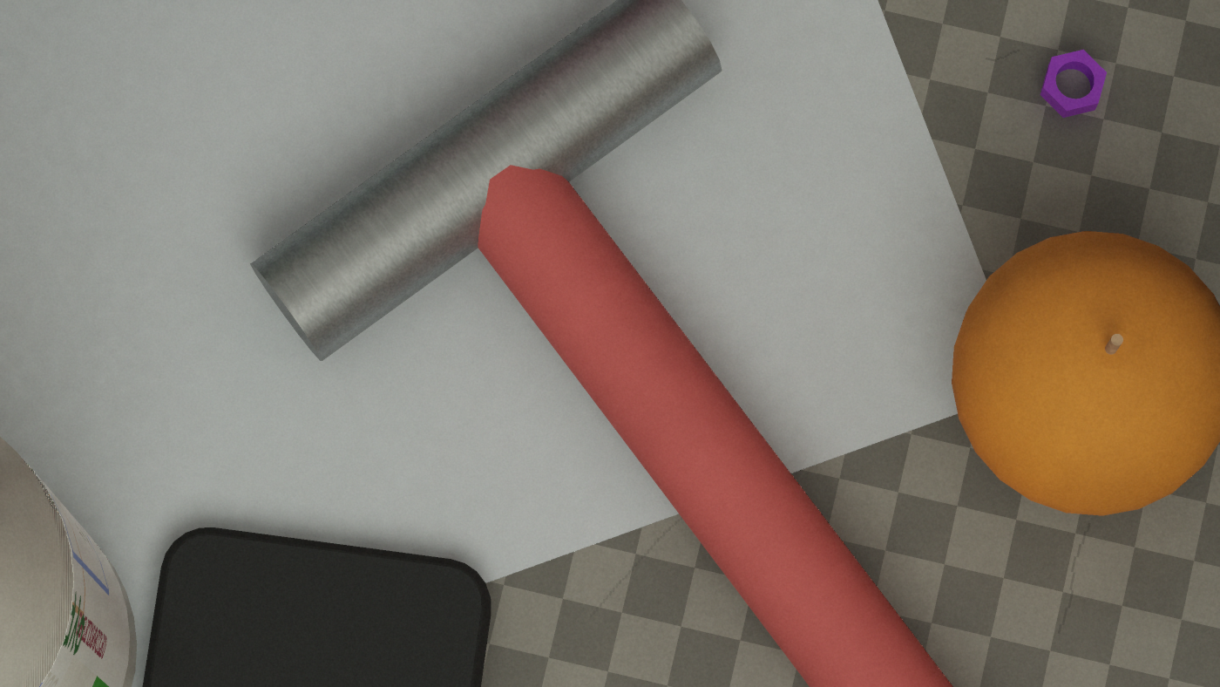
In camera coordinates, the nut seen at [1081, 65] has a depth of 91.3 cm.
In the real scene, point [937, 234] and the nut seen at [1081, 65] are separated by 5.0 cm, point to point.
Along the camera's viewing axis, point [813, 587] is 86.9 cm out.
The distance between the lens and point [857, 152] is 91.3 cm.
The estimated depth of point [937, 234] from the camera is 91.0 cm.
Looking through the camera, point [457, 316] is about 90.6 cm away.
